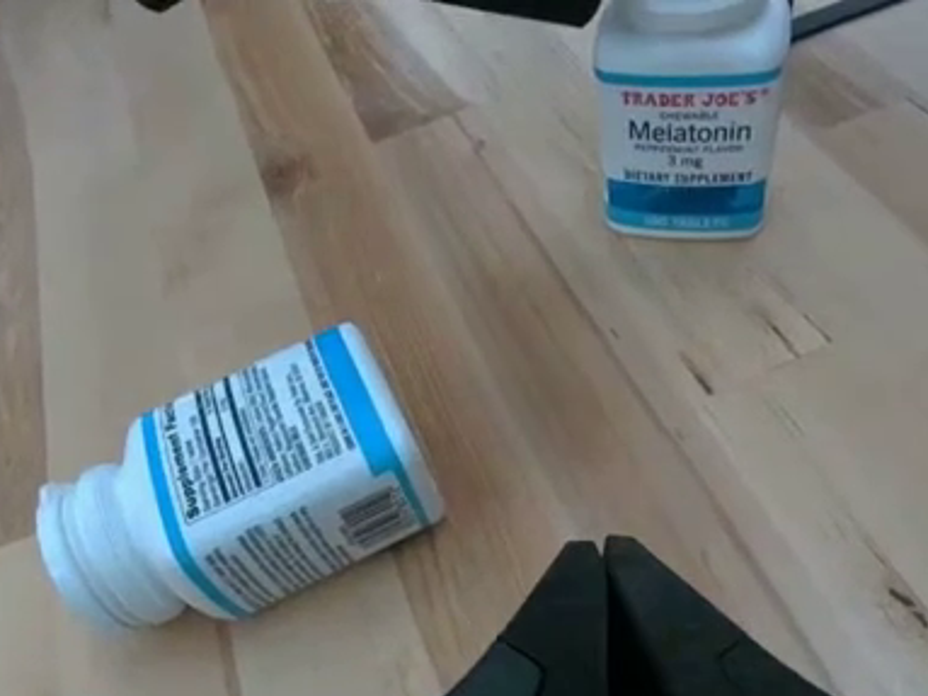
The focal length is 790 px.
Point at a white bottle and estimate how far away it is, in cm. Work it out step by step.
Position in the image: (267, 486)
Edges: (55, 585), (400, 413)
Apparent span = √((400 - 55)² + (585 - 413)²) = 385 px
Real span ≈ 8.4 cm
Depth = focal length · real span / apparent span = 790 · 8.4 / 385 = 17.2 cm
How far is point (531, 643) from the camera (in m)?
0.073
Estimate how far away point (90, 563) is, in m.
0.169
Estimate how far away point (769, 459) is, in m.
0.197
